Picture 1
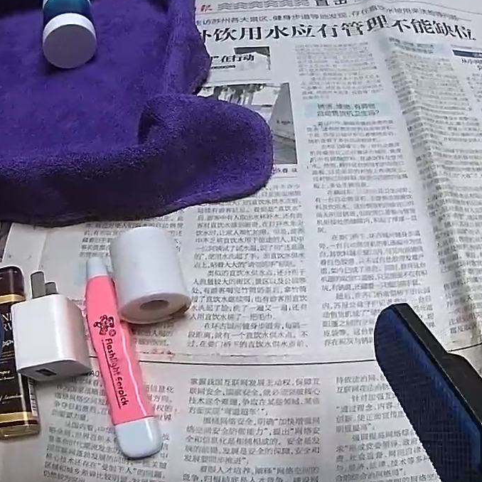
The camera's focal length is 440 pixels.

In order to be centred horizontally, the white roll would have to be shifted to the right.
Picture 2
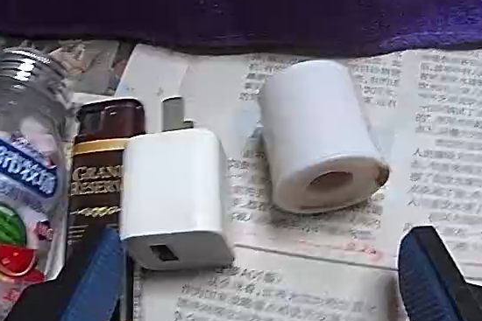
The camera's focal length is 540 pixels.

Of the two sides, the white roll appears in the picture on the right.
